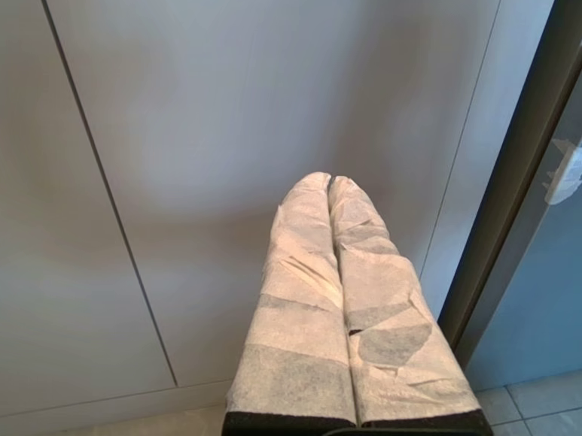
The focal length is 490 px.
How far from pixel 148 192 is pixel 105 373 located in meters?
0.444

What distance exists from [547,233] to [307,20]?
1.522 feet

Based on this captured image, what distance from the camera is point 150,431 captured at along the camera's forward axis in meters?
1.009

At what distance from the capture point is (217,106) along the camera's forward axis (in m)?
0.533

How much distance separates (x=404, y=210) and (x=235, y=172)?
0.877 ft

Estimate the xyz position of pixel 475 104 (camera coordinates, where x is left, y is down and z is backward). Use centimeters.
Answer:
(-22.5, -14.0, -61.3)

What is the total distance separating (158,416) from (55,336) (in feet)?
1.207

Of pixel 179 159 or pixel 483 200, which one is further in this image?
pixel 483 200

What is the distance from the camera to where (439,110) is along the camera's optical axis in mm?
605

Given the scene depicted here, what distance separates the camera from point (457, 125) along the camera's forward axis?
0.628 metres

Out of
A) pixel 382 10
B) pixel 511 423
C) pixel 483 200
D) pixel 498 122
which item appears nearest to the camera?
pixel 382 10

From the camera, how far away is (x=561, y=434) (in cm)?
103.2

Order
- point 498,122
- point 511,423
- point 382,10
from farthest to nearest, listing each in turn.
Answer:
point 511,423, point 498,122, point 382,10

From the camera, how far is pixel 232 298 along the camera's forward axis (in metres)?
0.787

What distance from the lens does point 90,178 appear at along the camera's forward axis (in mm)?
562

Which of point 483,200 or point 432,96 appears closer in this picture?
point 432,96

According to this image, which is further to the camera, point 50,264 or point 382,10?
point 50,264

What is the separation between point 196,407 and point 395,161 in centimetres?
70.5

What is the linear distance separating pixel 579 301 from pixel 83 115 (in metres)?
0.850

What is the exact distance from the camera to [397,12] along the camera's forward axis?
502 mm

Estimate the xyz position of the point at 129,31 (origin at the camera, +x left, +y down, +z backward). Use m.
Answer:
(0.151, -0.174, -0.455)

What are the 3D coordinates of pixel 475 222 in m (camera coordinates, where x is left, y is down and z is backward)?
(-0.304, 0.007, -0.830)

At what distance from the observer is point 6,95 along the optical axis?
0.471 meters
